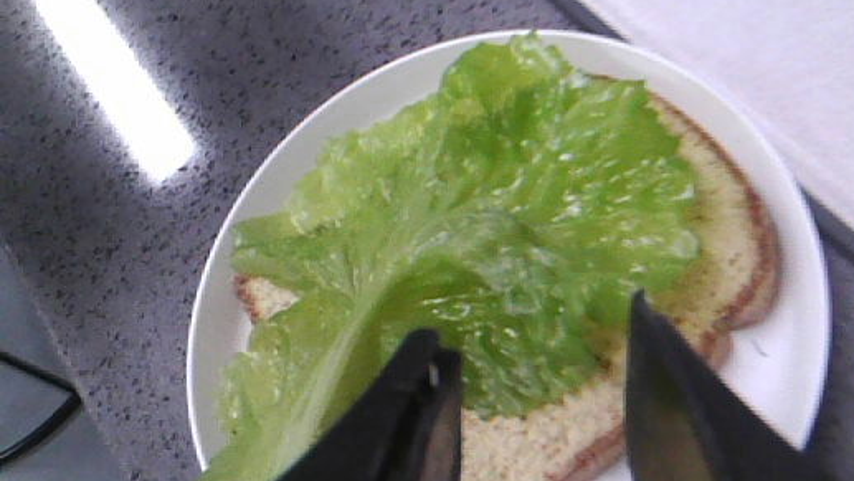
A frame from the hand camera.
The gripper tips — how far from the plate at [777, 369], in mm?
116

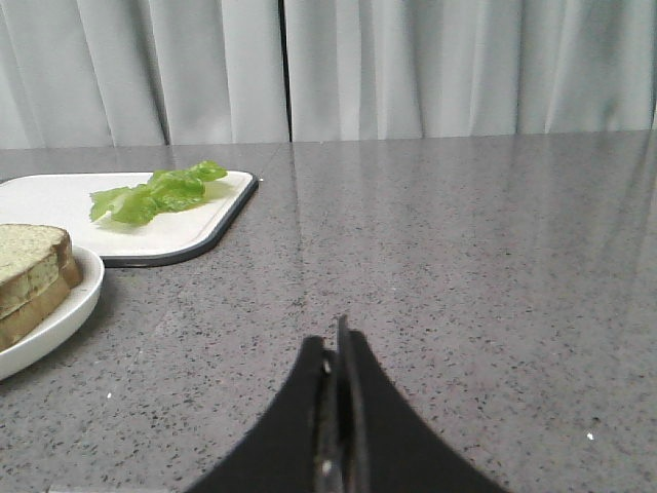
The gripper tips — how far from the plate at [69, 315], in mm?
226

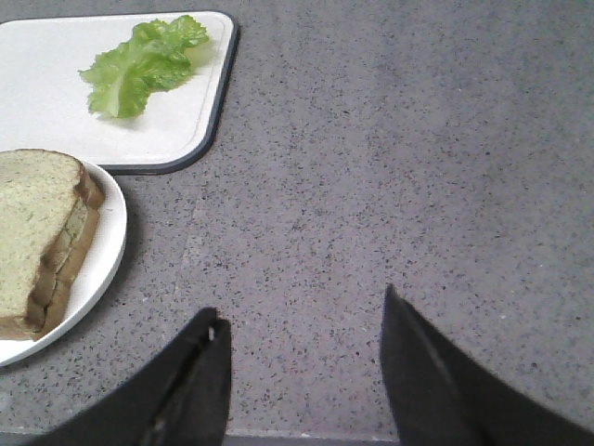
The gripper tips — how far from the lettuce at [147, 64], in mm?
408

